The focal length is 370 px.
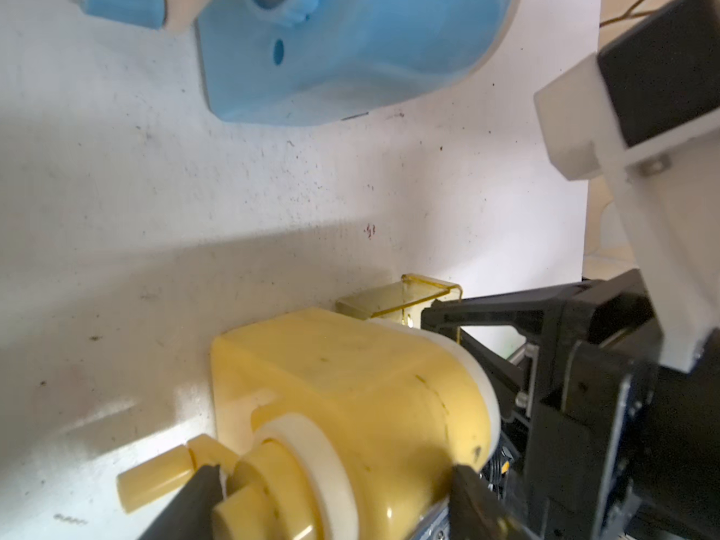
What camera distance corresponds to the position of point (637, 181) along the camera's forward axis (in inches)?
4.80

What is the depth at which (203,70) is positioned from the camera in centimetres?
11.8

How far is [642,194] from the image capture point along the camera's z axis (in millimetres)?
121

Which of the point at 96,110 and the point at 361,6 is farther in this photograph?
the point at 96,110

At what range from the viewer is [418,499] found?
0.088 m

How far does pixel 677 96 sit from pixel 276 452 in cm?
14.6

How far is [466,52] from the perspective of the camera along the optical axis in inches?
3.81

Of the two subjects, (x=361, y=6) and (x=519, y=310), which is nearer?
(x=361, y=6)

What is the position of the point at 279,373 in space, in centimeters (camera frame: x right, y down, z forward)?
(-2.4, 2.8, 10.4)

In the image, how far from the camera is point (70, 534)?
4.11 inches

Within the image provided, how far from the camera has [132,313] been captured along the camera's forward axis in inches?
4.38

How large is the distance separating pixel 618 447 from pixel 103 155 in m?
0.168

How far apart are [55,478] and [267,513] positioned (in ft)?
0.241

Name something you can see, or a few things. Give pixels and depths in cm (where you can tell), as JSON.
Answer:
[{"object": "blue sharpener", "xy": [354, 36], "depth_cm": 7.6}, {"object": "tray", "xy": [404, 299]}]

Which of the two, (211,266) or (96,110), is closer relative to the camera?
(96,110)

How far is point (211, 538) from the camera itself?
0.281ft

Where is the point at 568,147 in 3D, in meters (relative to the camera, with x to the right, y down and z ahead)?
(0.074, -0.041, 0.137)

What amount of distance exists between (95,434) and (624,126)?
0.191 meters
